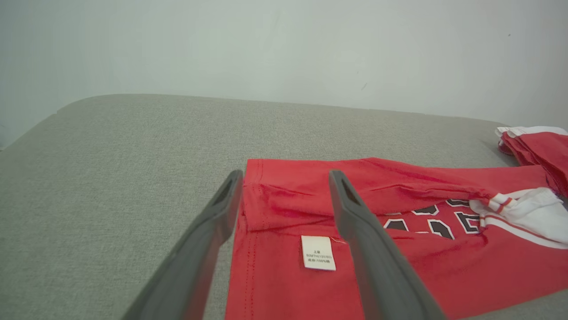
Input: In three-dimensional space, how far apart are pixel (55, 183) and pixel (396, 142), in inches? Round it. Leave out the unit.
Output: 17
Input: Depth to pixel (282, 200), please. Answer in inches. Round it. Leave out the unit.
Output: 8
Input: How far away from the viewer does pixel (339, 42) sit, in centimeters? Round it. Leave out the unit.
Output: 53
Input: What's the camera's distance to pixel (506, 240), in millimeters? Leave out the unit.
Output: 207
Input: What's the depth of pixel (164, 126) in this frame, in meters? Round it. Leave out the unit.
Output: 0.31
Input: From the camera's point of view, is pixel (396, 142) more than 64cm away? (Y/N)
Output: N
